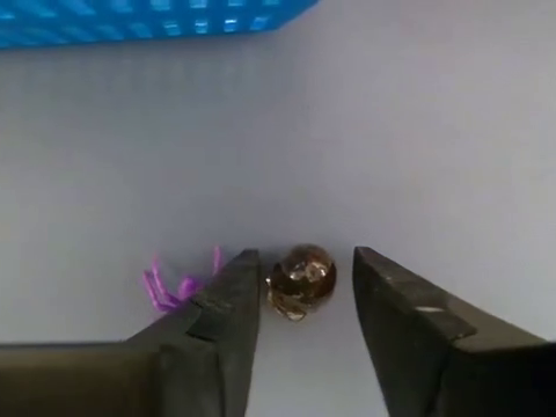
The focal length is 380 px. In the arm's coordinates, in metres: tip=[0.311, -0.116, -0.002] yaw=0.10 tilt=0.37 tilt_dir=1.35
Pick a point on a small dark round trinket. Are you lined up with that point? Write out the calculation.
Small dark round trinket: pixel (300, 278)
Spot straight below the gripper: (304, 272)
Gap right in the picture ≈ -0.003 m
Gap up in the picture ≈ 0.000 m
Picture right, in the arm's axes = (cos(yaw), sin(yaw)) = (cos(0.10), sin(0.10)) = (0.995, 0.100)
Picture up, in the arm's axes = (-sin(yaw), cos(yaw)) = (-0.100, 0.995)
Move = gap right × picture right + gap up × picture up = -0.003 × (0.995, 0.100) + 0.000 × (-0.100, 0.995) = (-0.003, 0.000) m
New position = tip + move = (0.311, -0.116) + (-0.003, 0.000) = (0.308, -0.116) m
Length of the move = √((-0.003)² + 0.000²) = 0.003 m
Lined up (within 0.02 m)? 0.003 < 0.02, so yes
